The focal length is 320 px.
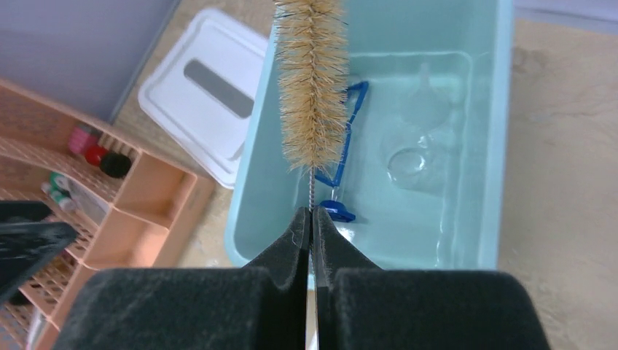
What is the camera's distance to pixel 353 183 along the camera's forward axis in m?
0.399

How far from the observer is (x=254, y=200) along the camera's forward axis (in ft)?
0.976

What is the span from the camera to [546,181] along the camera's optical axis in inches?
13.26

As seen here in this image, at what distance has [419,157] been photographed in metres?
0.382

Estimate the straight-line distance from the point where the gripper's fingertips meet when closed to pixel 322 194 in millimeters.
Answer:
256

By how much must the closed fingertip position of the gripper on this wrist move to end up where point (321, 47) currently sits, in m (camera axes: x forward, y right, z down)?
(-0.038, 0.004, -0.062)

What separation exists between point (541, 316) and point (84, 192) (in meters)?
0.626

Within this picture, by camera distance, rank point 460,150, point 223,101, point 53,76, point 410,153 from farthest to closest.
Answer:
point 53,76 → point 223,101 → point 410,153 → point 460,150

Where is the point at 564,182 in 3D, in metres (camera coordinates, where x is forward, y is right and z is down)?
(0.331, 0.264, 0.002)

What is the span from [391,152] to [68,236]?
0.326 m

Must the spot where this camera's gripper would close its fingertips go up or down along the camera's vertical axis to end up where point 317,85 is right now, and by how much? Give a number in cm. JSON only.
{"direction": "up", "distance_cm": 4.9}

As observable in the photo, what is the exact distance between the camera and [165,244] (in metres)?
0.427

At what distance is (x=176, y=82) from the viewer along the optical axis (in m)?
0.525

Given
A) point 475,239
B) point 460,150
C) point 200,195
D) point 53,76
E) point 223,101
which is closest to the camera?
point 475,239

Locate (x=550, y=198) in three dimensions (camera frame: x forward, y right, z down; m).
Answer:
(0.332, 0.250, 0.019)

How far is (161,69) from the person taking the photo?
545mm

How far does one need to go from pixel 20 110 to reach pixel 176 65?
0.801 ft

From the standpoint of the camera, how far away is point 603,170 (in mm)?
322

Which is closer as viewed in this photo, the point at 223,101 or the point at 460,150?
the point at 460,150

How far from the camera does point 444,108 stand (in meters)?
0.384

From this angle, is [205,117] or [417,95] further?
[205,117]

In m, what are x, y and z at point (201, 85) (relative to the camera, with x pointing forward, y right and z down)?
(0.505, -0.182, -0.151)

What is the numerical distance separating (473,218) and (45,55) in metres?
0.658

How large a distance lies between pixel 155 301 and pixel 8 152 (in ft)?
1.783

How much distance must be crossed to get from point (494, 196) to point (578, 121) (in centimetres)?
21.5

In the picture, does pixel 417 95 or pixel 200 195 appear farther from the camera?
pixel 200 195

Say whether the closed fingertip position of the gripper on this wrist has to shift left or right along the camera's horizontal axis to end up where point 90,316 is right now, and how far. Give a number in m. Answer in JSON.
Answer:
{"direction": "left", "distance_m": 0.021}
